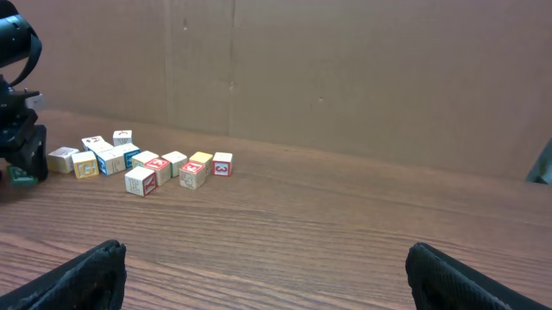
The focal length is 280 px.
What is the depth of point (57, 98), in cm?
67.9
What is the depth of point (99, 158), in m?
0.44
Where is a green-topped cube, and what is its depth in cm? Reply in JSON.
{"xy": [20, 179], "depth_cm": 40.4}
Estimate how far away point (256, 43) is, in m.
0.55
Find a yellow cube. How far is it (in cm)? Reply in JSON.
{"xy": [84, 163], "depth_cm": 42.6}
